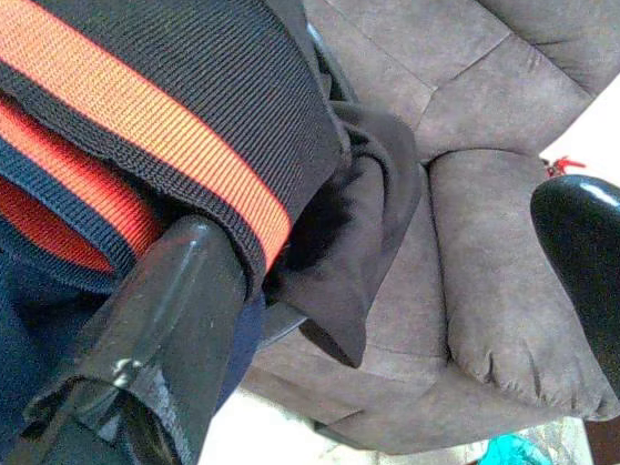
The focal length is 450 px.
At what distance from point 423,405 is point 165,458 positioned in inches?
28.87

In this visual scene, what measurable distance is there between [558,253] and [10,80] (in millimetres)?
107

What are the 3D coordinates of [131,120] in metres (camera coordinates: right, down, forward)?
(-0.032, -0.020, 0.082)

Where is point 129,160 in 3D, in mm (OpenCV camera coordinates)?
(-31, -13, 80)

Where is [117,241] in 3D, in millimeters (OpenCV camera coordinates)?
(-33, 1, 80)

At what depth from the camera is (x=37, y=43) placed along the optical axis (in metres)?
0.08

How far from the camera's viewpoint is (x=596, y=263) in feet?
0.26

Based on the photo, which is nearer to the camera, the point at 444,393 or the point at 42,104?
the point at 42,104

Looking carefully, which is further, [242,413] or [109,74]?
[242,413]

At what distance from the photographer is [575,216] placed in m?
0.08

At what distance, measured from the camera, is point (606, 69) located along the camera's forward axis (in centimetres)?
86.4

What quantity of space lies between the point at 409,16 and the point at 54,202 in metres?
0.84

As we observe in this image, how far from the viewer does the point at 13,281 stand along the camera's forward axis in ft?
0.32

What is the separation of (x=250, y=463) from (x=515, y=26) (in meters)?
0.94

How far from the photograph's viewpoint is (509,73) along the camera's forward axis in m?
0.85

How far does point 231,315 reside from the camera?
0.08 m

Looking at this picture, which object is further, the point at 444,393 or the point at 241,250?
the point at 444,393

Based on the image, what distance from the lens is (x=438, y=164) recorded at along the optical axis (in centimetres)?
91.9

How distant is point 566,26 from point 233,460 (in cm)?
100.2

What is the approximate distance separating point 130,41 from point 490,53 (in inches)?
35.18

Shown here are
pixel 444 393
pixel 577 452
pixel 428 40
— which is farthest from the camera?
pixel 577 452

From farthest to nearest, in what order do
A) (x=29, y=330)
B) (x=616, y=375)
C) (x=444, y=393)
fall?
(x=444, y=393) → (x=29, y=330) → (x=616, y=375)

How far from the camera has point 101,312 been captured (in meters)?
0.06
